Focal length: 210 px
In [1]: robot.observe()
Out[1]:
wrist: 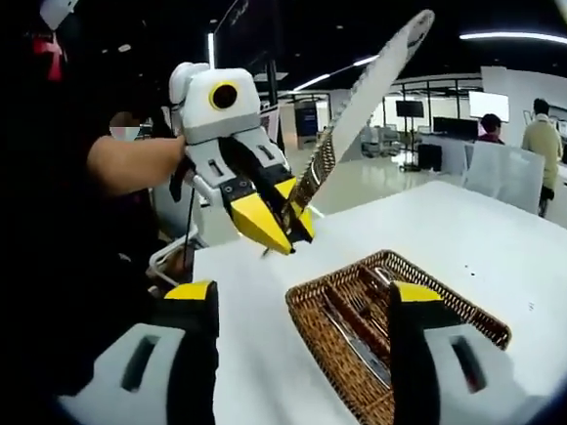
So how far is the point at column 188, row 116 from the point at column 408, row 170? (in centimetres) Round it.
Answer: ~465 centimeters.
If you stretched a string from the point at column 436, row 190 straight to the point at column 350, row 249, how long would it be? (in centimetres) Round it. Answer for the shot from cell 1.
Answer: ~64 centimeters.
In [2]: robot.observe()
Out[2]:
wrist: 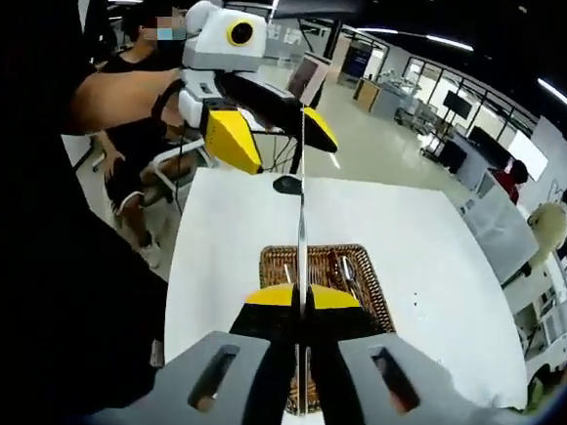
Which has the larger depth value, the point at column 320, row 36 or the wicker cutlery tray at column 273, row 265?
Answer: The point at column 320, row 36.
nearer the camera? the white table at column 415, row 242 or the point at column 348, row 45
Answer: The white table at column 415, row 242.
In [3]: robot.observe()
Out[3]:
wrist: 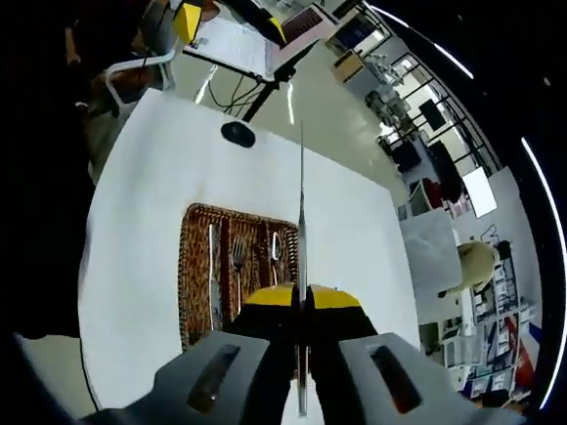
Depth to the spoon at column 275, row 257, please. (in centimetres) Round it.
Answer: ~45 centimeters.
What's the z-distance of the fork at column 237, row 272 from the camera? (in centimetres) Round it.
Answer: ~40 centimeters.
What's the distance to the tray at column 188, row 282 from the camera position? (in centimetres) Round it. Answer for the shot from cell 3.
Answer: ~34 centimeters.
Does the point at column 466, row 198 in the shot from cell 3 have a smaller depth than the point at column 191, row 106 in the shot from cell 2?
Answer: Nope.
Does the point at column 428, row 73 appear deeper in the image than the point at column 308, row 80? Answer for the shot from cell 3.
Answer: Yep.
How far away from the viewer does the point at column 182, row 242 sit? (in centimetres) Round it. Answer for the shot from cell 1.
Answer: ~80 centimeters.
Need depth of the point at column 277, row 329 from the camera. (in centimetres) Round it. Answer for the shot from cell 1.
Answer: ~34 centimeters.
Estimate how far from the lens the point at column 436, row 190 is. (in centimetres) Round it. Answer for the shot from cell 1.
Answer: ~79 centimeters.
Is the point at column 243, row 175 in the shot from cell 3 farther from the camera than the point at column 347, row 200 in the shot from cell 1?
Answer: Nope.
